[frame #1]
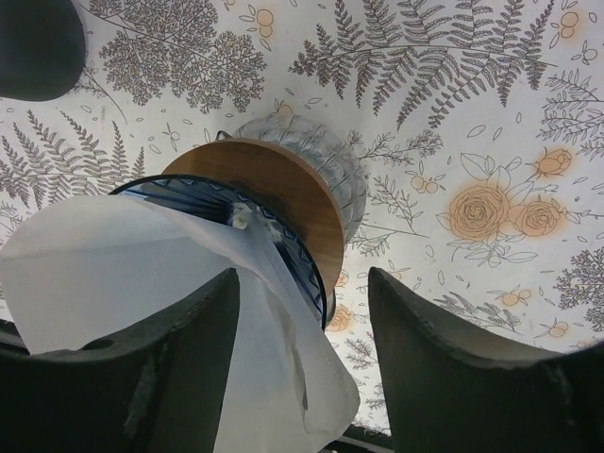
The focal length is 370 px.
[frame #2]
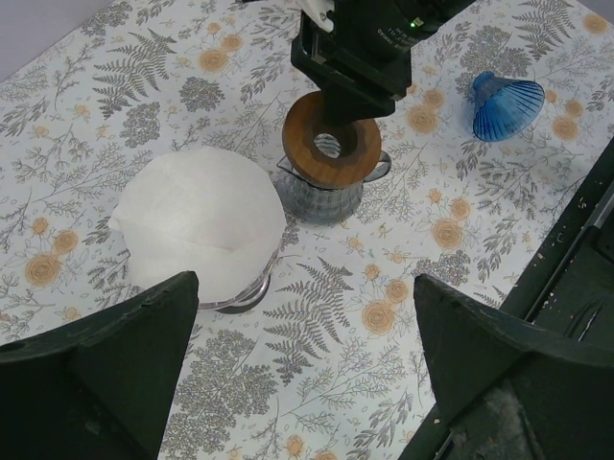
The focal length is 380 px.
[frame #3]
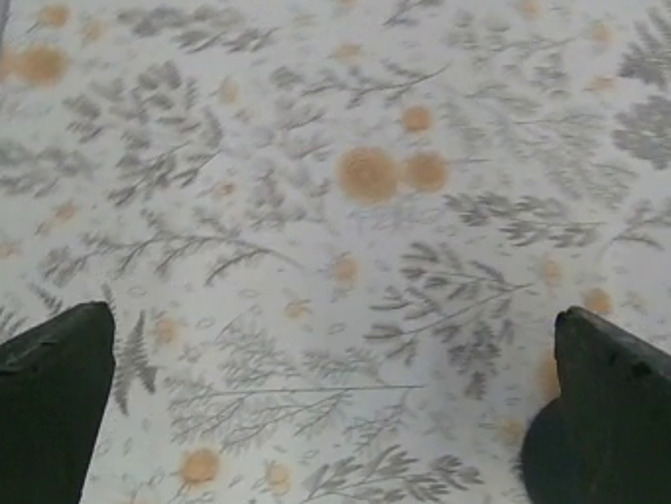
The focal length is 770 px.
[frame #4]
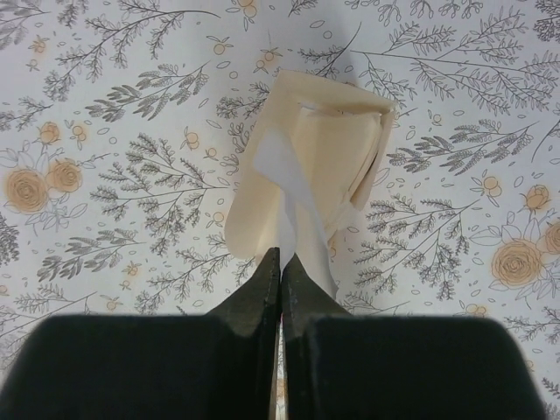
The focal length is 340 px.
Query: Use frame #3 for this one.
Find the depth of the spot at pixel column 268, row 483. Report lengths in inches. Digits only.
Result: 17.6
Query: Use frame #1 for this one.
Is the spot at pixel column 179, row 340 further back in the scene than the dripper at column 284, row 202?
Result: No
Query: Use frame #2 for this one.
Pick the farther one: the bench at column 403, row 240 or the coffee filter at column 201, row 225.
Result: bench
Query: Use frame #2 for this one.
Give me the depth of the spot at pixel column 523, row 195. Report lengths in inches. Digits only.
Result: 20.5
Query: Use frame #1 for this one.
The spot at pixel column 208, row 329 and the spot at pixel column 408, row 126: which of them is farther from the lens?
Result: spot at pixel column 408, row 126
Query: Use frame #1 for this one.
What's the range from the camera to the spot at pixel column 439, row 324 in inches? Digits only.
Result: 3.4
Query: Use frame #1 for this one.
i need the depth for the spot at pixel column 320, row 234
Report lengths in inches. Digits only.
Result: 6.7
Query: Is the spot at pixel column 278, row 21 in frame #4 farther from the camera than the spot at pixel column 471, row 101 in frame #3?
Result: No
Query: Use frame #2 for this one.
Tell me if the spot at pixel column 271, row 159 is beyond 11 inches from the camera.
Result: Yes
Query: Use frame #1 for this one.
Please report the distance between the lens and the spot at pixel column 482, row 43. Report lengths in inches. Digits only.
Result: 8.8
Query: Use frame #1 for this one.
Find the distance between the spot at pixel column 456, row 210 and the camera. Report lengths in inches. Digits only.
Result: 10.4
